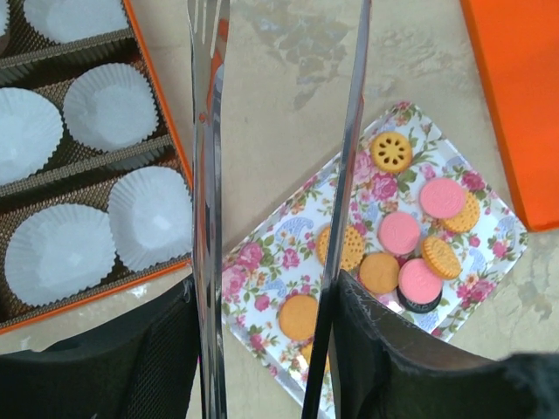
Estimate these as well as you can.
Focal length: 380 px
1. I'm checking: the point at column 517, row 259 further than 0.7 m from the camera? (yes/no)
No.
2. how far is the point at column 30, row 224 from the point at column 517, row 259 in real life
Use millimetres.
Looks like 473 mm.
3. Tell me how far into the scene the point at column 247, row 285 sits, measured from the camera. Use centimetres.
The camera is 36.2 cm from the point at column 247, row 285.
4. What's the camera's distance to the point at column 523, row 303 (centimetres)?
The depth is 39.8 cm.
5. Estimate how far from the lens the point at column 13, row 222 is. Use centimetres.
About 33.6 cm from the camera.
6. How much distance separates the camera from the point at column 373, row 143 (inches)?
The camera is 15.4 in from the point at column 373, row 143.
